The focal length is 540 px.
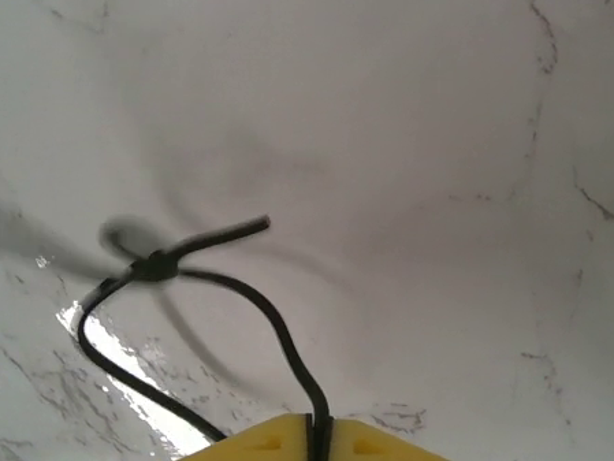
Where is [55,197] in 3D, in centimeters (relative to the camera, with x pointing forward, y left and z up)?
(12.6, 5.9, 0.8)

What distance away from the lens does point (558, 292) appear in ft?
0.423

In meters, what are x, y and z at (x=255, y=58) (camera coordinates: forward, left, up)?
(0.120, 0.011, 0.038)

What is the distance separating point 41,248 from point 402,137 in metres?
0.089

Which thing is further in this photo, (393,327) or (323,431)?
(393,327)

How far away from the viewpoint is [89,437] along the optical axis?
137 mm

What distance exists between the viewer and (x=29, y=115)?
12.3 cm

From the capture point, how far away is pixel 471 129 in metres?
0.123

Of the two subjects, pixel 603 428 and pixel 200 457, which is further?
pixel 603 428

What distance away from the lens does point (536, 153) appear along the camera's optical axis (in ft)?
0.405

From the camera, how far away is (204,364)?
13.3 cm

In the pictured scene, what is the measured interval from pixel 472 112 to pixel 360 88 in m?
0.026

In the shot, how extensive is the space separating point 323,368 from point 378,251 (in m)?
0.032

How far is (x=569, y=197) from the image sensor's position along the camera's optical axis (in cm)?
12.5

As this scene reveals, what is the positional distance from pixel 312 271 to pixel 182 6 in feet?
0.217

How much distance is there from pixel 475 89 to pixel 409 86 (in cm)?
1.5

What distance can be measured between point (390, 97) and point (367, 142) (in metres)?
0.011

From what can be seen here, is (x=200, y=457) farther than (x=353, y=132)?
No

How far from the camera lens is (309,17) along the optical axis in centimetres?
11.9

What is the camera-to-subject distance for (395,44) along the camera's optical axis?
0.392ft

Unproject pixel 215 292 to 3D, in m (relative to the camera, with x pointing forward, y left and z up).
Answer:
(0.130, 0.022, -0.015)
